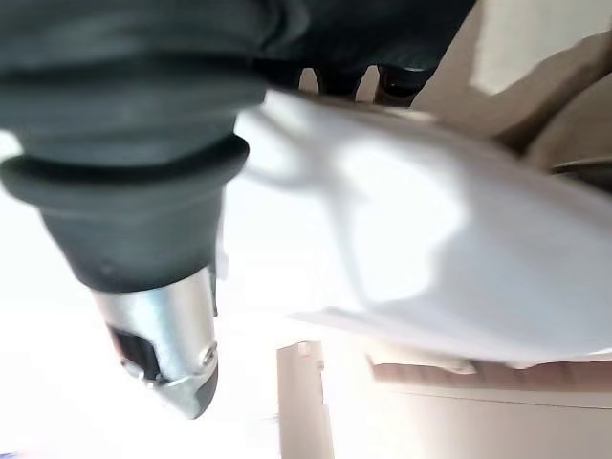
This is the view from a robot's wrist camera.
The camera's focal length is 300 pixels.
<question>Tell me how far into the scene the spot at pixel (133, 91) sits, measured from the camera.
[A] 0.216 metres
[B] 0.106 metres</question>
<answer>B</answer>
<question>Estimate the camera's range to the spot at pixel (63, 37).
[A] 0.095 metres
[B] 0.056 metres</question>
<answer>A</answer>
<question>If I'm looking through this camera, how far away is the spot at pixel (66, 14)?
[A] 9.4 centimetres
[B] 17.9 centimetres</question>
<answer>A</answer>
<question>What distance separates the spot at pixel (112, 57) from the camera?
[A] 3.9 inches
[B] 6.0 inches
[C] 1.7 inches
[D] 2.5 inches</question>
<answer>A</answer>
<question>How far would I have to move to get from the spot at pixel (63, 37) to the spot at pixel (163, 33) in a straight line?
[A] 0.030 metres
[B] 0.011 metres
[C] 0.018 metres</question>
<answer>A</answer>
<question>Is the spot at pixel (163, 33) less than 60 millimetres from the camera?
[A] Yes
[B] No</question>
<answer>B</answer>
